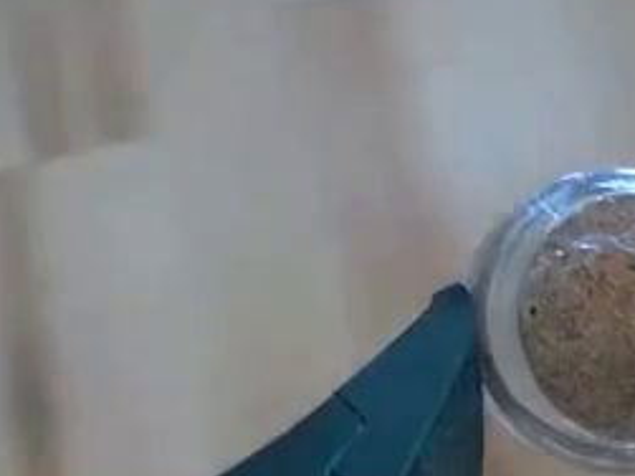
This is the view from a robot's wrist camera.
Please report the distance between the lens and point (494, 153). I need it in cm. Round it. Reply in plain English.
Close to 24 cm.
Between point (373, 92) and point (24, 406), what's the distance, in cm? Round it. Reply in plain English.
About 12 cm, straight-line.
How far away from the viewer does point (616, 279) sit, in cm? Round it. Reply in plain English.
Approximately 9 cm.
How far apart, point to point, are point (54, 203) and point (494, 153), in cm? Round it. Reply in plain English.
I'd say 12 cm.
